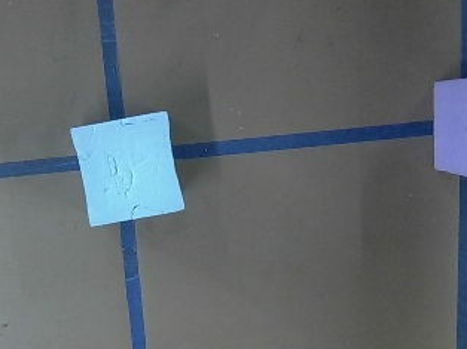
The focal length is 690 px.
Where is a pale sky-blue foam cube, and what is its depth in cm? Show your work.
Position in the image: (127, 162)
Opposite edges: (118, 121), (136, 217)
Apparent span = √((136 − 118)² + (217 − 121)²) = 98 px
Actual span ≈ 5.8 cm
Distance from the camera = focal length × actual span / apparent span = 690 × 5.8 / 98 = 40.8 cm
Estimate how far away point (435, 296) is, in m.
0.499
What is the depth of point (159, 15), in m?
0.448
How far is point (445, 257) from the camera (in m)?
0.493
